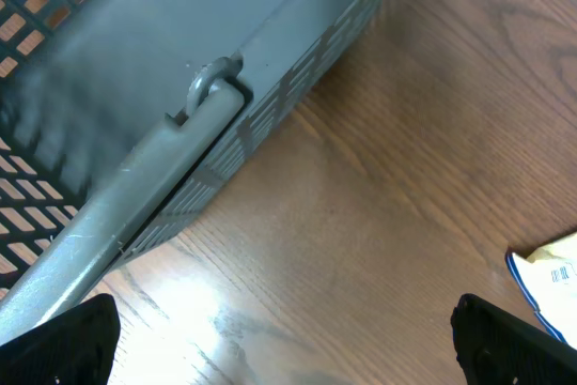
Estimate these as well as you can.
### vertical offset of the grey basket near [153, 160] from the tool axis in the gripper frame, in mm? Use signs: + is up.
+22

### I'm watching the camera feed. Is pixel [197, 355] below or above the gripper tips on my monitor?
below

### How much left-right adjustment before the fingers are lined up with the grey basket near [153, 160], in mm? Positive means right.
-51

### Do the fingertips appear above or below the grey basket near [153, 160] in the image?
below

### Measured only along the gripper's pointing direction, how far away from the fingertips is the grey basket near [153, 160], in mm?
61

